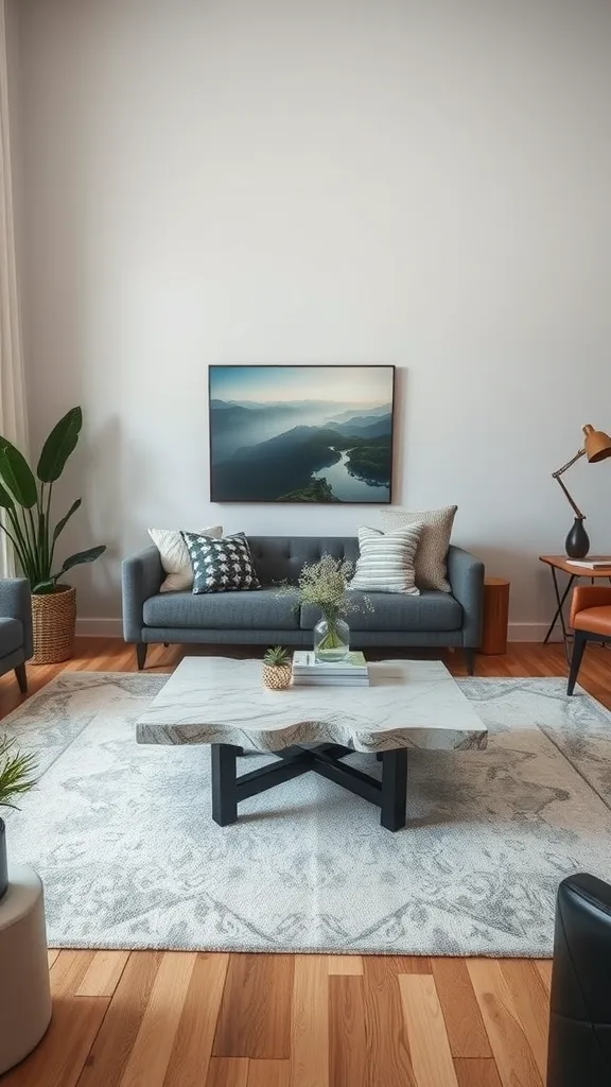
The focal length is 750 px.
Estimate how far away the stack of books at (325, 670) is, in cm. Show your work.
Endpoints: (292, 667), (368, 668)
Physical span ≈ 30.1 cm
Span in pixels = √((368 − 292)² + (668 − 667)²) = 76 px
Distance from the camera = focal length × physical span ÷ span in pixels = 750 × 30.1 ÷ 76 = 297.0 cm
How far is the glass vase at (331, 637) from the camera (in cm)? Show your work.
Endpoints: (331, 618), (331, 663)
Physical span ≈ 18.6 cm
Span in pixels = 663 − 618 = 45 px
Distance from the camera = focal length × physical span ÷ span in pixels = 750 × 18.6 ÷ 45 = 310.0 cm
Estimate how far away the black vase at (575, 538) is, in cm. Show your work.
Endpoints: (577, 517), (577, 560)
Physical span ≈ 27.6 cm
Span in pixels = 560 − 517 = 43 px
Distance from the camera = focal length × physical span ÷ span in pixels = 750 × 27.6 ÷ 43 = 481.4 cm
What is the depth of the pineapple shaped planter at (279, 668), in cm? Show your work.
Endpoints: (277, 646), (277, 690)
Physical span ≈ 17.1 cm
Span in pixels = 690 − 646 = 44 px
Distance from the camera = focal length × physical span ÷ span in pixels = 750 × 17.1 ÷ 44 = 291.5 cm
